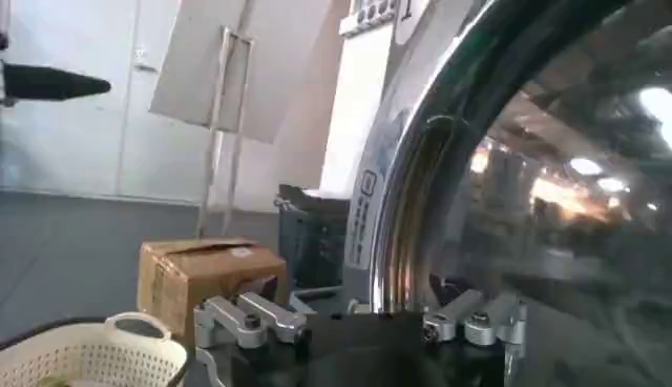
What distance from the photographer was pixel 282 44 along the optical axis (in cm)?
155.1

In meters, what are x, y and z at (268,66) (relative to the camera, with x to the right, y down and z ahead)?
(-0.321, -0.595, 1.549)

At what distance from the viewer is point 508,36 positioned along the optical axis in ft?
0.804

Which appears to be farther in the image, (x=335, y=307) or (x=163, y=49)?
(x=163, y=49)

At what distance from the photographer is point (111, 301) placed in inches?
47.85

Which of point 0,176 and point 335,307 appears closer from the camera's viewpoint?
point 335,307

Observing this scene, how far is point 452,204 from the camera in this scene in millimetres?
310

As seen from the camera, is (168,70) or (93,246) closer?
(168,70)

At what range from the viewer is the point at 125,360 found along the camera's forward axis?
0.670 meters

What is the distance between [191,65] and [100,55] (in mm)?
2093

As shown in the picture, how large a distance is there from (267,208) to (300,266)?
1.898 m

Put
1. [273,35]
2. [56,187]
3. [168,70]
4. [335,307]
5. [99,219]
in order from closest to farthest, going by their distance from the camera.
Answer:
[335,307] < [168,70] < [273,35] < [99,219] < [56,187]

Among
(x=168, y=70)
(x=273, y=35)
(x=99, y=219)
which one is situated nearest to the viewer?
(x=168, y=70)

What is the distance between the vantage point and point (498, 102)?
0.912 feet

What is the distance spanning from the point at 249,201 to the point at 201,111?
1972mm

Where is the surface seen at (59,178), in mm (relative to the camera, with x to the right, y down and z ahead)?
(-2225, -175, 2725)

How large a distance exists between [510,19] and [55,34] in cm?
346.0

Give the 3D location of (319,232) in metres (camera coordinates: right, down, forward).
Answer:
(-0.099, 0.157, 1.694)

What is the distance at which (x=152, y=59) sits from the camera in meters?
3.001

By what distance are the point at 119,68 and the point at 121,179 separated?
91.7cm

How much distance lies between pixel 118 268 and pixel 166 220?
1132 millimetres

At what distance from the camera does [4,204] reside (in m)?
2.184

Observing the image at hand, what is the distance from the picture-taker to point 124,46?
2863 mm
